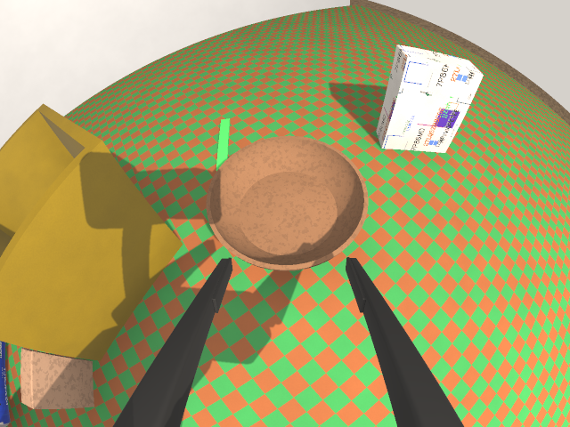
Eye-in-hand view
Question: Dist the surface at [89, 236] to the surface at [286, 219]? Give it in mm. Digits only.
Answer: 140

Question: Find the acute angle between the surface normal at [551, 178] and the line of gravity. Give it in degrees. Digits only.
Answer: 0

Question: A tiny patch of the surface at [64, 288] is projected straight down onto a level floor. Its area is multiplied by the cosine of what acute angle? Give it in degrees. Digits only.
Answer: 90

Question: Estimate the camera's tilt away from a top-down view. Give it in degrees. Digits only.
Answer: 31

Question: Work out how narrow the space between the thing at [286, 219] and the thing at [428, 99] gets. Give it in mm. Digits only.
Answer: 65

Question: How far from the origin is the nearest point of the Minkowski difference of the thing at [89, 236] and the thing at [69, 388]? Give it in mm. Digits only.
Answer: 7

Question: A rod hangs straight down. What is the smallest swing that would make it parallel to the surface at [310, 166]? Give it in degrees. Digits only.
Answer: 44

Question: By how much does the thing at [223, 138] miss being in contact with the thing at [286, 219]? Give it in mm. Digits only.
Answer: 29

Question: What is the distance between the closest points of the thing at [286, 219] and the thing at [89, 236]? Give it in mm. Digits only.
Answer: 32

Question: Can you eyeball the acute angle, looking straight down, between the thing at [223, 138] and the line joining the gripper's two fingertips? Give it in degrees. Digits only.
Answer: 84

